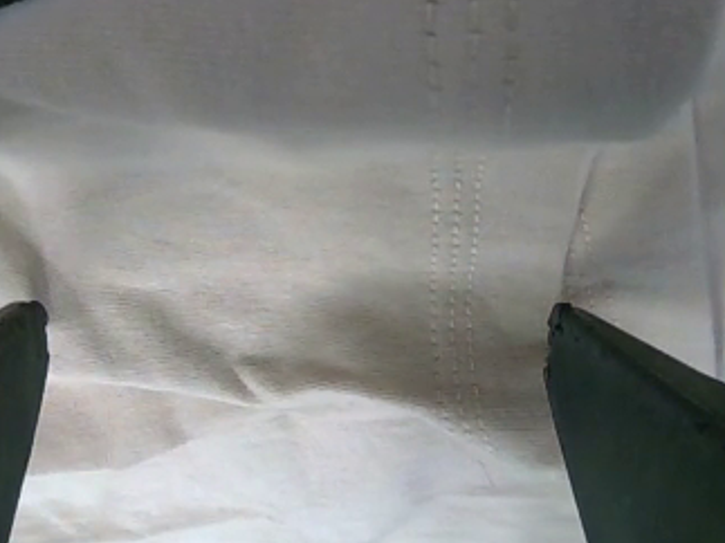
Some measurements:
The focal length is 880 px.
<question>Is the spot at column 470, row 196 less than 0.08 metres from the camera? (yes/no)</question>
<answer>no</answer>
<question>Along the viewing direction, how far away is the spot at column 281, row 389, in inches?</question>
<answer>6.5 inches.</answer>
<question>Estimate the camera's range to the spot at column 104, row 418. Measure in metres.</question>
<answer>The depth is 0.183 metres.</answer>
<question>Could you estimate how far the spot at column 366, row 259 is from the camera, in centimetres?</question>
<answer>It's about 14.3 centimetres away.</answer>
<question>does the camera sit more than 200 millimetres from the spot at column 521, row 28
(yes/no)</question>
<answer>no</answer>
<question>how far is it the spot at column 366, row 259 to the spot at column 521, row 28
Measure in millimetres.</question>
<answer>63 millimetres or so.</answer>
